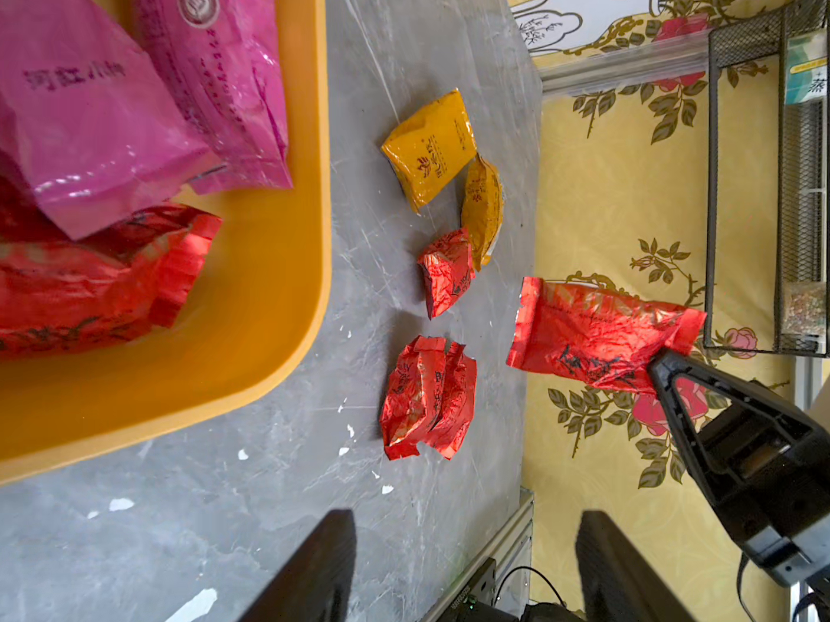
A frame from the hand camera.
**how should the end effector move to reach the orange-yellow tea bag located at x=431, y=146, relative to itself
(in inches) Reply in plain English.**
The three-part move needed to put the fingertips on the orange-yellow tea bag located at x=431, y=146 is 0.9 in left, 2.1 in up and 11.2 in forward.

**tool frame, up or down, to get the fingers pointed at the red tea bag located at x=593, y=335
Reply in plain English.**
In gripper coordinates, the vertical direction toward the red tea bag located at x=593, y=335 is down.

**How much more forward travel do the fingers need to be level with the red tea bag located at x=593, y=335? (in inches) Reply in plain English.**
Along the tool axis, the red tea bag located at x=593, y=335 sits beyond the tool tip by 5.0 in.

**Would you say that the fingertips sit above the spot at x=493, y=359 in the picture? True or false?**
False.

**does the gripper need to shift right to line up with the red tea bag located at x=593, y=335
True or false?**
true

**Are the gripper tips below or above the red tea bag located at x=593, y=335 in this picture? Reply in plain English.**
The gripper tips appear below the red tea bag located at x=593, y=335 in the picture.

